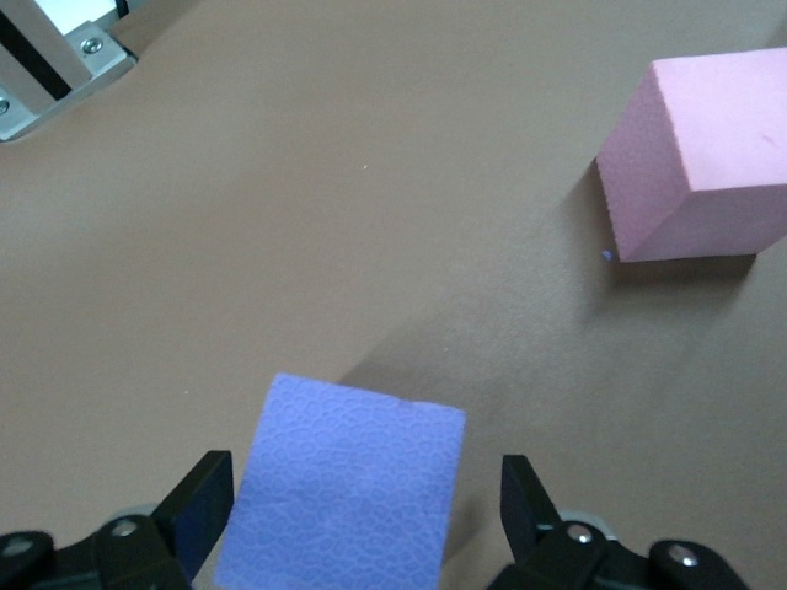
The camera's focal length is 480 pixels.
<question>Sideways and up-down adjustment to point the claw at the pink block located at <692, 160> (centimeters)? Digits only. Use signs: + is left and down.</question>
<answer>-11.3, -11.1</answer>
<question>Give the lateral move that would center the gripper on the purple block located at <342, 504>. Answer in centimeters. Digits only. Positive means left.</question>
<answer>0.5</answer>
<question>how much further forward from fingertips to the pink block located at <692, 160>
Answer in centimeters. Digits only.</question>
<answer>1.0</answer>
